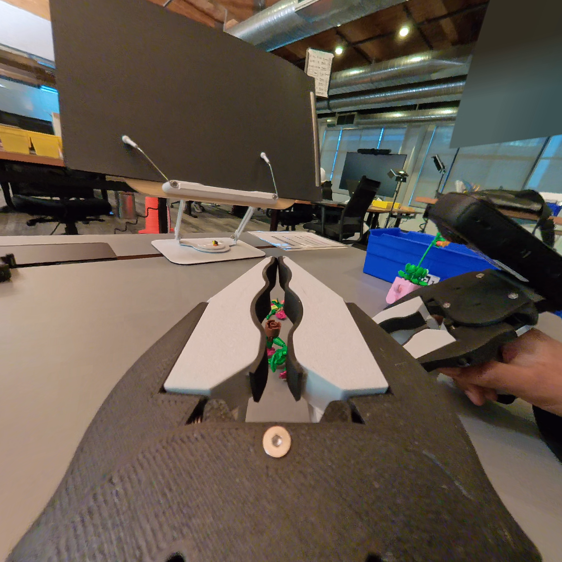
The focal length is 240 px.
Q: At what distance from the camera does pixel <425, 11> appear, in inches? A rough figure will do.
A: The camera is 123 in from pixel <425, 11>.
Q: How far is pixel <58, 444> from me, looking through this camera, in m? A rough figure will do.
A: 0.15 m or so.
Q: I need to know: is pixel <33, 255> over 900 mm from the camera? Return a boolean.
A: false
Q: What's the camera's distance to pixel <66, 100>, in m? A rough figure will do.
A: 0.32 m from the camera.
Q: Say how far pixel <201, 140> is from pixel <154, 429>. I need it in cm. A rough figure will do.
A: I'd say 47 cm.
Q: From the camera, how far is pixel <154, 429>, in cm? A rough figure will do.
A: Pixel <154, 429> sits about 6 cm away.
